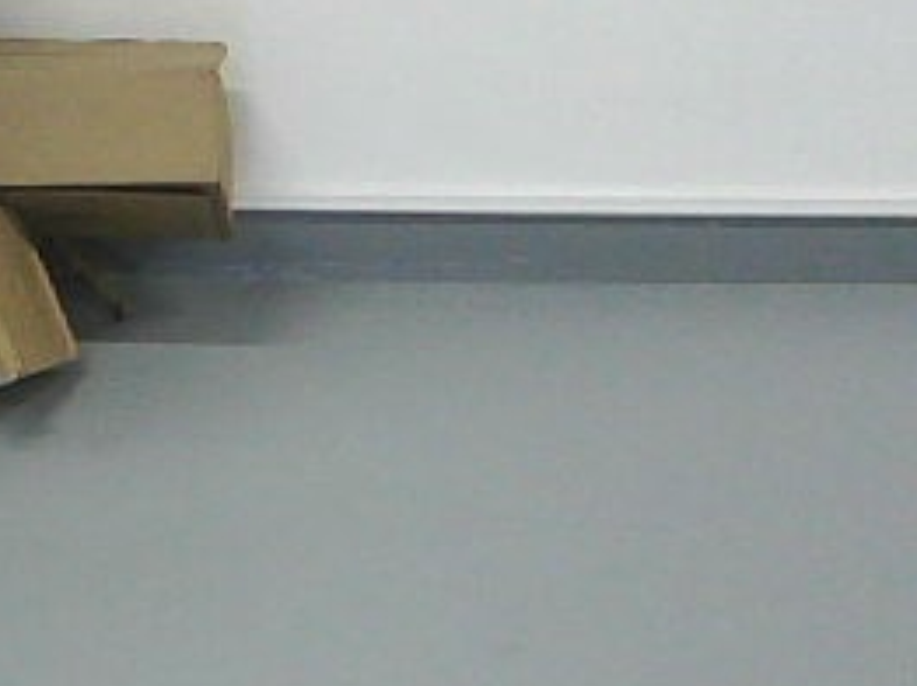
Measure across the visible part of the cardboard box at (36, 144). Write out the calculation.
Physical size ≈ 24.6 cm
Edges: (36, 43), (36, 229)
Size in the image = 229 - 43 = 186 px
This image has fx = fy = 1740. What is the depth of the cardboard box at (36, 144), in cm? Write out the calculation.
Distance from the camera = focal length × physical size / size in the image = 1740 × 24.6 / 186 = 230.1 cm
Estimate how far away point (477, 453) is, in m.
2.107
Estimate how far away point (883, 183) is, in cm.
244.5
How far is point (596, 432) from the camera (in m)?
2.146
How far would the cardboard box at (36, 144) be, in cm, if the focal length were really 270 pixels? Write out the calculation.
Distance from the camera = focal length × physical size / size in the image = 270 × 24.6 / 186 = 35.7 cm
